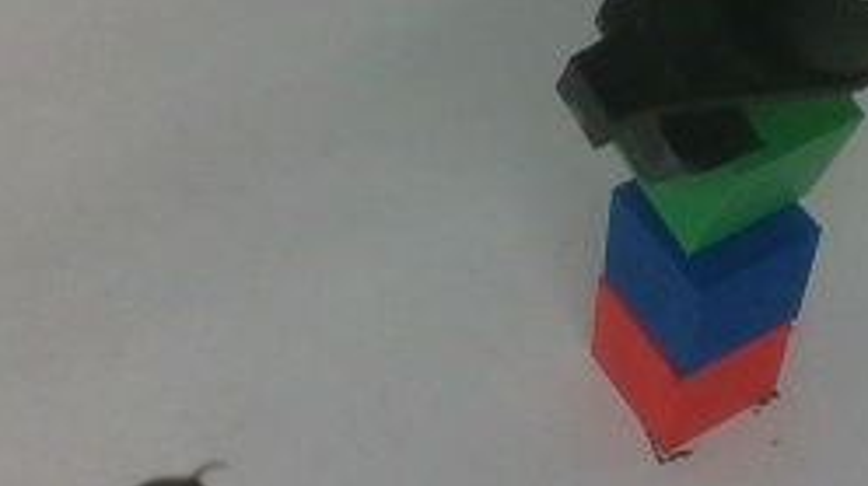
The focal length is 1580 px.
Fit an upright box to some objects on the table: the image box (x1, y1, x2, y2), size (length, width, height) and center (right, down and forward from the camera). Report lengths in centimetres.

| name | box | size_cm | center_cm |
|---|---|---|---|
| red block | [592, 283, 794, 451] | [6.8, 3.3, 4.6] | [8.7, 5.1, 56.0] |

